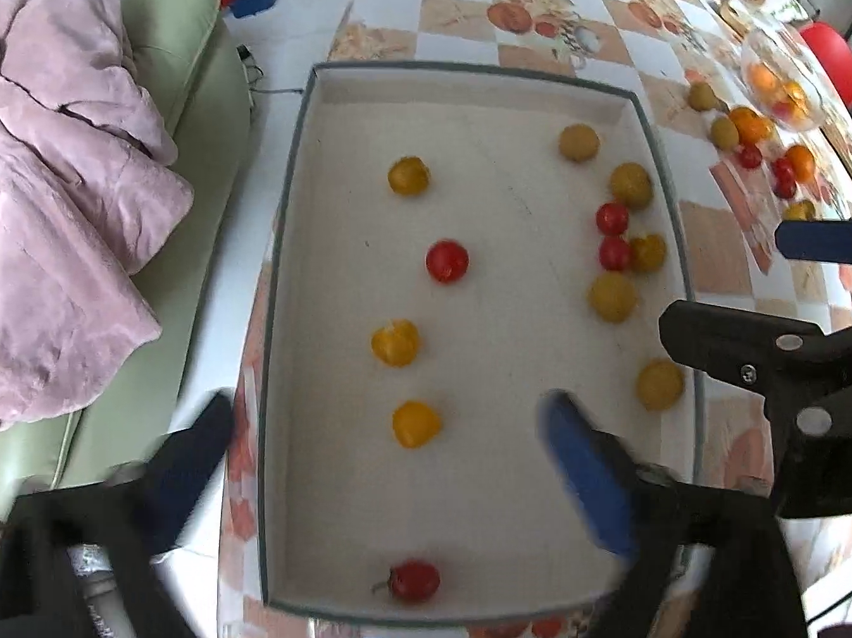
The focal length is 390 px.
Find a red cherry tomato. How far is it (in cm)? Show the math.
Location: (448, 258)
Opposite edges: (431, 245), (462, 276)
Span in pixels = sqrt((462 - 431)**2 + (276 - 245)**2) = 44 px
True span ~ 2.1 cm
Depth = focal length * true span / span in pixels = 390 * 2.1 / 44 = 18.6 cm
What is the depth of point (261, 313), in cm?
20.8
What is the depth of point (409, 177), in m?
0.195
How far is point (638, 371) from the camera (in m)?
0.177
